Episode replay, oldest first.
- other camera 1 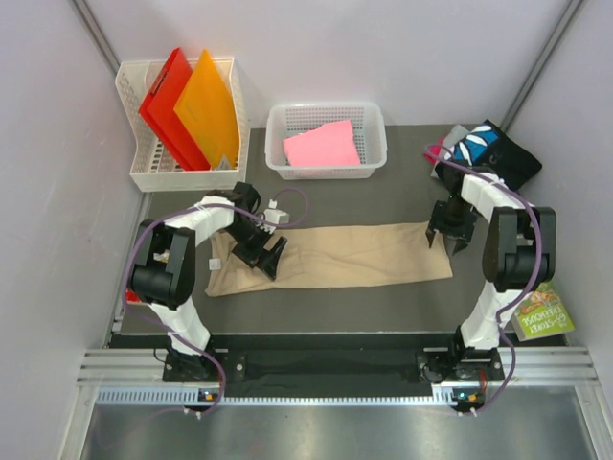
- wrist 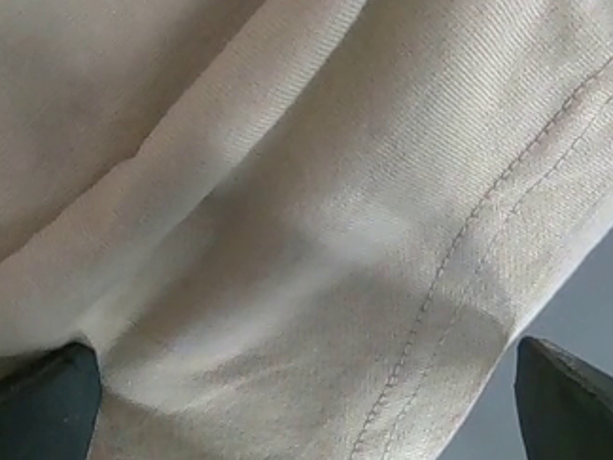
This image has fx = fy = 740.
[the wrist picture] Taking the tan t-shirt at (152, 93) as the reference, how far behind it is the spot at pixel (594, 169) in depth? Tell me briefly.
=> About 25 millimetres.
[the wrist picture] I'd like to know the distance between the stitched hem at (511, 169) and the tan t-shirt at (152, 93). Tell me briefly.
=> 67 millimetres
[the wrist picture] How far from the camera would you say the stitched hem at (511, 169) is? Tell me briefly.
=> The camera is 140 millimetres from the stitched hem at (511, 169).
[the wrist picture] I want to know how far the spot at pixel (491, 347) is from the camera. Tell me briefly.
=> Its depth is about 154 millimetres.
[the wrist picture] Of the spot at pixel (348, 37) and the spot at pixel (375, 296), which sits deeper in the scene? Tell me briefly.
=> The spot at pixel (375, 296) sits farther back.
